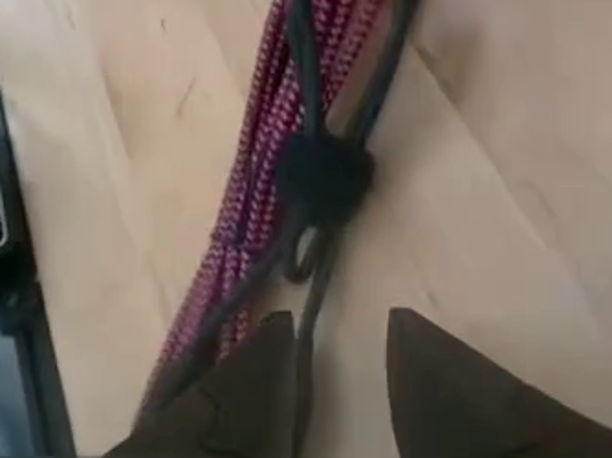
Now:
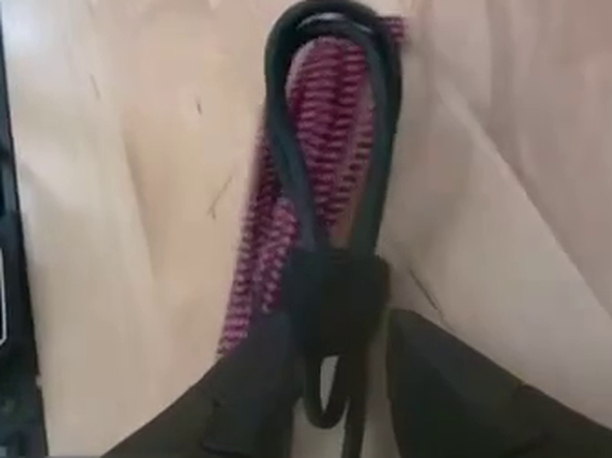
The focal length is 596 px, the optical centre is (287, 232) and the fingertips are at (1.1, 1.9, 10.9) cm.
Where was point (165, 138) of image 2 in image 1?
[136, 56]
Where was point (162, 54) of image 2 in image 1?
out of view
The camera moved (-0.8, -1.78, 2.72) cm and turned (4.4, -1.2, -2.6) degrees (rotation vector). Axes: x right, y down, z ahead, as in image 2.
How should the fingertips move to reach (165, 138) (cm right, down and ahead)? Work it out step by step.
In image 1: (136, 56)
Lens distortion: small
Without the rotation = (136, 56) rotated by (-4.4, 1.2, 2.6) degrees = (159, 99)
Disparity in y = 99 - 138 = -39 px
Pixels from centre = 99 - 232 = -133 px
Depth = (focal length × move down - pixels from centre × move ahead) / disparity = (596 × (-1.78) - (-133) × 2.72) / (-39) = (-1060.88 - (-361.76)) / (-39) = -699.12 / (-39) = 17.9 cm
Right of the camera = (x - centre x) × depth / focal length = (165 - 287) × 17.9 / 596 = -3.7 cm
Down from the camera = (y - centre y) × depth / focal length = (138 - 232) × 17.9 / 596 = -2.8 cm
Offset = (right, down, depth) - fingertips = (-3.7, -2.8, 17.9) - (1.1, 1.9, 10.9) = (-4.8, -4.7, 7.0) cm
Would closing now pinch that exact spot? no
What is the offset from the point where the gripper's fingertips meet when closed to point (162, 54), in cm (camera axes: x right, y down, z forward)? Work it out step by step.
In image 1: out of view, so can't triangulate
Depth by eye ≈ 18.8 cm
Right of the camera = (x - centre x) × depth / focal length = (162 - 287) × 18.8 / 596 = -3.9 cm
Down from the camera = (y - centre y) × depth / focal length = (54 - 232) × 18.8 / 596 = -5.6 cm
Offset = (right, down, depth) - fingertips = (-3.9, -5.6, 18.8) - (1.1, 1.9, 10.9) = (-5.0, -7.5, 7.9) cm
Would closing now pinch that exact spot? no
